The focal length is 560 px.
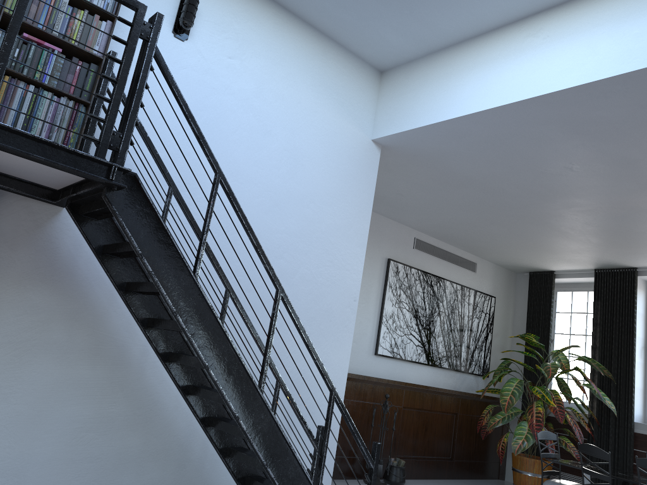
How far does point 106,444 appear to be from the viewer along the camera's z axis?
11.1 ft

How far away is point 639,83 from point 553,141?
40.0 inches

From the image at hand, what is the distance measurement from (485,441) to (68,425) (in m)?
6.99

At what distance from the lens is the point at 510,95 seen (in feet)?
13.4

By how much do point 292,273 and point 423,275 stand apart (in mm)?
3895

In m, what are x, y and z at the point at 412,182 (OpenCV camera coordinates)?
(0.97, -0.41, 6.05)

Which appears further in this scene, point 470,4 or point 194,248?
point 470,4

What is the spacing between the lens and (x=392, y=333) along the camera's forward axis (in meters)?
7.40

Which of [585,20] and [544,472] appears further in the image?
[544,472]

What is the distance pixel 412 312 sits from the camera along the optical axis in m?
7.70

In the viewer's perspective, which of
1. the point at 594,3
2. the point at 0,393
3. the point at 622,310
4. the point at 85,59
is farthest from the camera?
the point at 622,310

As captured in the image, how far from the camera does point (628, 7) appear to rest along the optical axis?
359cm

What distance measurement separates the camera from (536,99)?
3.97 m

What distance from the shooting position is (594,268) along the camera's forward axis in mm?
8403

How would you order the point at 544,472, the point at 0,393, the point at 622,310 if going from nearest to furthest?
the point at 0,393 < the point at 544,472 < the point at 622,310

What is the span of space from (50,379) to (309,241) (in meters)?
2.12

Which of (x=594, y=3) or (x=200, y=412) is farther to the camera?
(x=594, y=3)

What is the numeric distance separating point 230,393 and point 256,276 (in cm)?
129

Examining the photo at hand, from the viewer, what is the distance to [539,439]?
6.39 metres

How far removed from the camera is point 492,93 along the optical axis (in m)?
4.23

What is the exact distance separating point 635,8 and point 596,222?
3293 mm

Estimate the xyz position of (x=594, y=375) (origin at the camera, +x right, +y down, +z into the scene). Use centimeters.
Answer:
(388, 222, 800)

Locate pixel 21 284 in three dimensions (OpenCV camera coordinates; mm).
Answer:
(-1696, 362, 3148)
